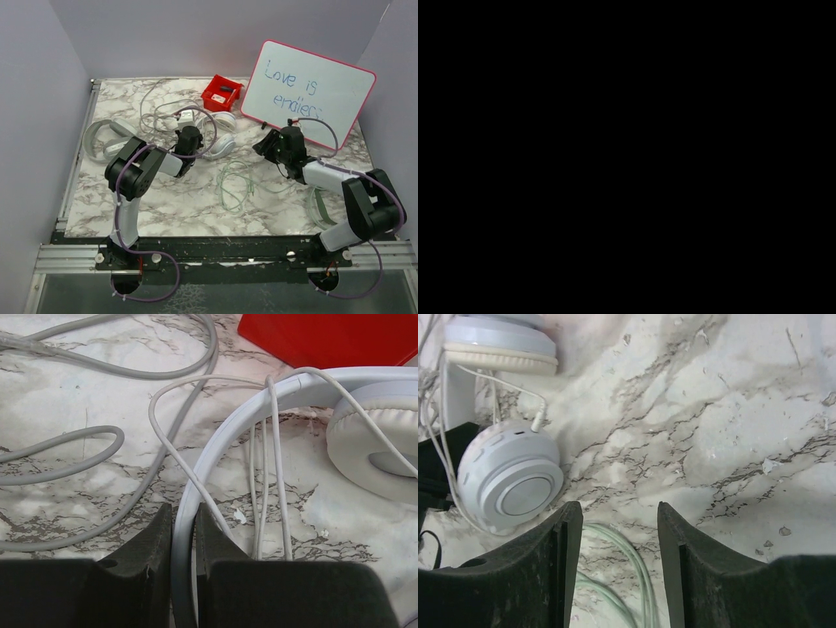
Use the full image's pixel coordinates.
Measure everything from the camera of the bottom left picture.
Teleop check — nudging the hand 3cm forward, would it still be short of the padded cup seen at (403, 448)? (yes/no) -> no
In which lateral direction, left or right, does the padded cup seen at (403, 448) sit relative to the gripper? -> Right for the padded cup seen at (403, 448).
